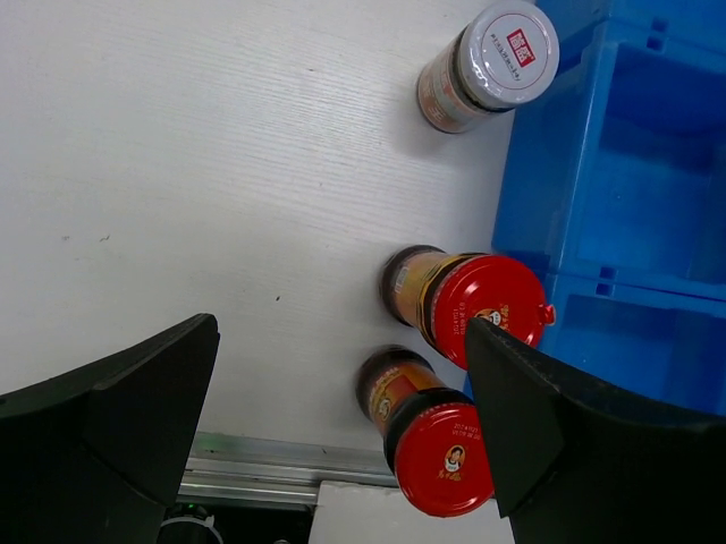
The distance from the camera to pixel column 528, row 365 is 9.9 centimeters.
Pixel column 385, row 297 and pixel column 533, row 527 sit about 25.7 centimeters from each other.
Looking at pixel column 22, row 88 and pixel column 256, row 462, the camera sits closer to pixel column 22, row 88.
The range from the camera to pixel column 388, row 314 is 36.9 centimeters.
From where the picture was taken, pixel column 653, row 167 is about 39.7 centimeters away.
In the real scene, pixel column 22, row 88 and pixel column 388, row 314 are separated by 30.9 centimeters, point to point.
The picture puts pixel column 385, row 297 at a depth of 34.6 centimeters.
